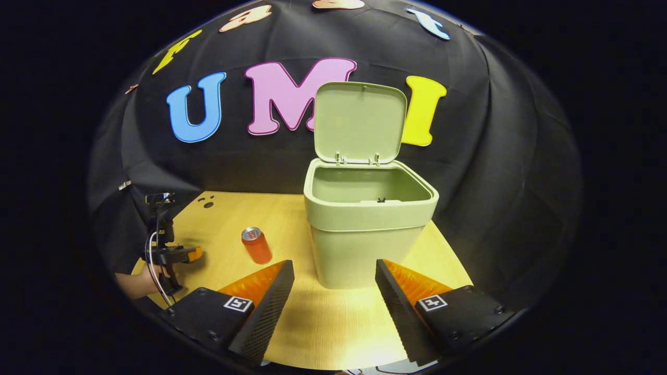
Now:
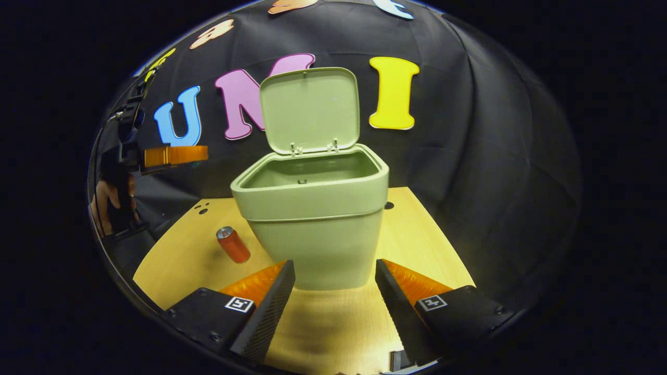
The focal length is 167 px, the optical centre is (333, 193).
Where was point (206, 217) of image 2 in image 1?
[213, 212]
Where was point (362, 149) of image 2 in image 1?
[400, 166]
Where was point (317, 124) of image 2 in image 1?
[364, 137]
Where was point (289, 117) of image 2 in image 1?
[340, 127]
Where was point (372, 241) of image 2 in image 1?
[411, 246]
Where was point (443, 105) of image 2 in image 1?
[459, 127]
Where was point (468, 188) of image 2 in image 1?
[467, 202]
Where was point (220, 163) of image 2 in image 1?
[235, 157]
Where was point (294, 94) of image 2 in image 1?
[349, 105]
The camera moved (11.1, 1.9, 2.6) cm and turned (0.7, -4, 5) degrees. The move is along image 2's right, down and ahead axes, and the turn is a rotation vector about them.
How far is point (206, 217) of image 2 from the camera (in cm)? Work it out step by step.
In image 1: (213, 212)
Lens distortion: too large to triangulate
Depth by eye ≈ 60.6 cm
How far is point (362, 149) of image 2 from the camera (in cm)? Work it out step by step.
In image 1: (400, 166)
Lens distortion: too large to triangulate
Depth by eye ≈ 31.5 cm
